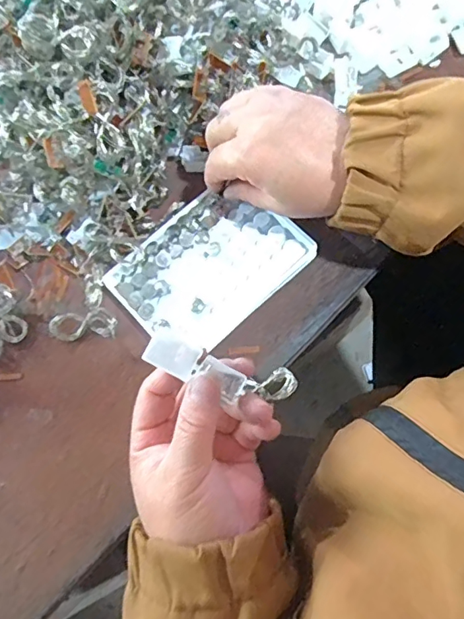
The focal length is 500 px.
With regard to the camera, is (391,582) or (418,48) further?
(418,48)

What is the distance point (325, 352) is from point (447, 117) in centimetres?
81.4

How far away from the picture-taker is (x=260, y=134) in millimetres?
301

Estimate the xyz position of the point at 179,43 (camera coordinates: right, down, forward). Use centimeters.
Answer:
(-4.0, -20.4, 38.9)

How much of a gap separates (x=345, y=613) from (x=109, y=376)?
0.218 metres

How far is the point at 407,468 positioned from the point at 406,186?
6.07 inches

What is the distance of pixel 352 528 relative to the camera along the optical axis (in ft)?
0.846

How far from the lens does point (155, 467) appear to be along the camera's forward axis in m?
0.260

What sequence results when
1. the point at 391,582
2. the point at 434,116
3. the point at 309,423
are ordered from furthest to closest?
the point at 309,423
the point at 434,116
the point at 391,582

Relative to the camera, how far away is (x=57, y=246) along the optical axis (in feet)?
1.312

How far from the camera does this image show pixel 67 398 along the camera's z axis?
0.362 m

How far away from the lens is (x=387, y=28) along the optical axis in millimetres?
419

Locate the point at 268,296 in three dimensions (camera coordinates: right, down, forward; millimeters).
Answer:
(26, -9, 357)

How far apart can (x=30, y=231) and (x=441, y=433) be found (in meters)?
0.330

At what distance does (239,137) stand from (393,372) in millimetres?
352

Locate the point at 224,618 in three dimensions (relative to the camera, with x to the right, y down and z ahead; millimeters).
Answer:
(-4, 146, 233)

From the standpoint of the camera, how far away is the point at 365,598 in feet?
0.716

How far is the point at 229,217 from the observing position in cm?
37.5

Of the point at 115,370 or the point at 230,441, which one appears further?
the point at 115,370

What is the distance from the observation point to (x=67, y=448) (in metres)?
0.347

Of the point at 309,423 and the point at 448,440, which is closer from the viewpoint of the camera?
the point at 448,440

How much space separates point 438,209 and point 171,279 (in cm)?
18.5

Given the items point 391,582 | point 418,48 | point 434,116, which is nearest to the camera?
point 391,582
